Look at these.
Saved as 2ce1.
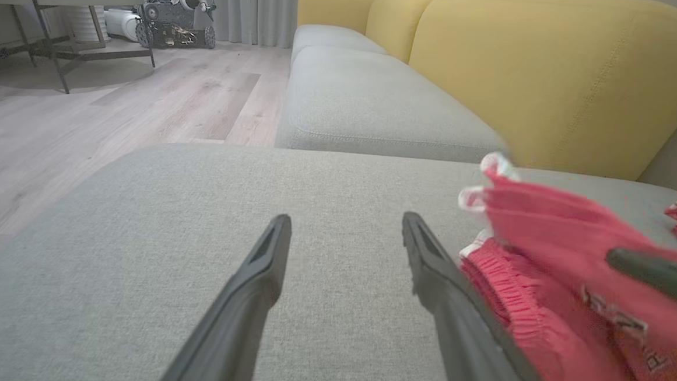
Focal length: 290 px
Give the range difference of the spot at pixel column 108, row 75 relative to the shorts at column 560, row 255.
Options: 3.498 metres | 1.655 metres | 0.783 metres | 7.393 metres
1.655 metres
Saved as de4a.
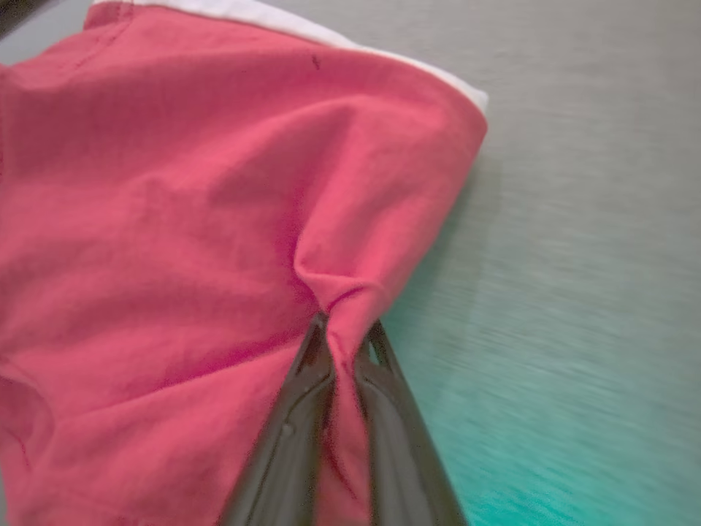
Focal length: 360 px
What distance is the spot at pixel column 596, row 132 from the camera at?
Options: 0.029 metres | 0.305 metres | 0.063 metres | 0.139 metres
0.139 metres
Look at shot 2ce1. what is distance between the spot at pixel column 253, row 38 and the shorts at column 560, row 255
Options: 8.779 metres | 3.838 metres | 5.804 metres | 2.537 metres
3.838 metres
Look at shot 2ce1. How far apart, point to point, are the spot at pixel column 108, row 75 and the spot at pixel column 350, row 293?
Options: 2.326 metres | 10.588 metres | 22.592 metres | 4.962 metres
2.326 metres
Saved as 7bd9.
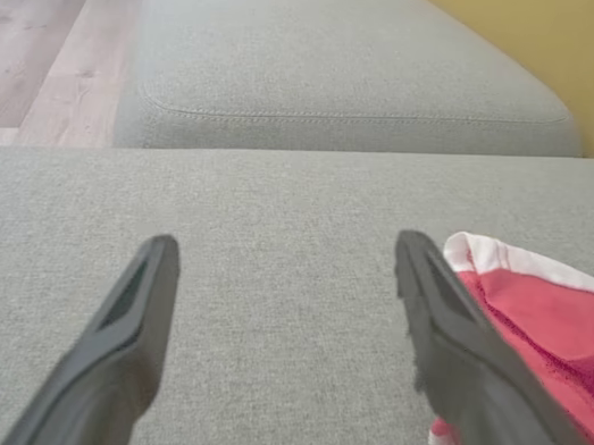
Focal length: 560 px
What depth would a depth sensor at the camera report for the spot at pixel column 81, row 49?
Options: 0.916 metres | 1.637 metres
1.637 metres
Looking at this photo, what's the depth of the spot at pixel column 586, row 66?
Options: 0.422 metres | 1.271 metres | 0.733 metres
0.733 metres
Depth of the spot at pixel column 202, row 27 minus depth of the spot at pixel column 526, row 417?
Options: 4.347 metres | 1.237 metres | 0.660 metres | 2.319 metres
0.660 metres
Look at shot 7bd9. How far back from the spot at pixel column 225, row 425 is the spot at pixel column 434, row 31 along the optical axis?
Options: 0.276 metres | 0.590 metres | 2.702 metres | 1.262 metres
0.590 metres
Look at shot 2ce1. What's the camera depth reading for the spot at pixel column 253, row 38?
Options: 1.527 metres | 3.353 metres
3.353 metres
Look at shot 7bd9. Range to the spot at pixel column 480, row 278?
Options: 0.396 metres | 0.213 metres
0.213 metres
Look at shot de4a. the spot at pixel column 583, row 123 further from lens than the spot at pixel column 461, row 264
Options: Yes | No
Yes
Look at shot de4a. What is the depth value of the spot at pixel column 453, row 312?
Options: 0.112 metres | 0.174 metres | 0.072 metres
0.112 metres
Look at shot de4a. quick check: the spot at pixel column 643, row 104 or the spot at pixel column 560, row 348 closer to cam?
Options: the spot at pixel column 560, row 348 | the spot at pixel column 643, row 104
the spot at pixel column 560, row 348
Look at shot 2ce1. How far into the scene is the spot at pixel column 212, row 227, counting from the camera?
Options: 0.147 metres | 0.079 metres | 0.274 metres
0.274 metres
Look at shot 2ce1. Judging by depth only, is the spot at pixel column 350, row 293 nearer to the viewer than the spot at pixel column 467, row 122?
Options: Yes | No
Yes
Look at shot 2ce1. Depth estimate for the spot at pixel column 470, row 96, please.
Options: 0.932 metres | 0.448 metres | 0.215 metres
0.932 metres
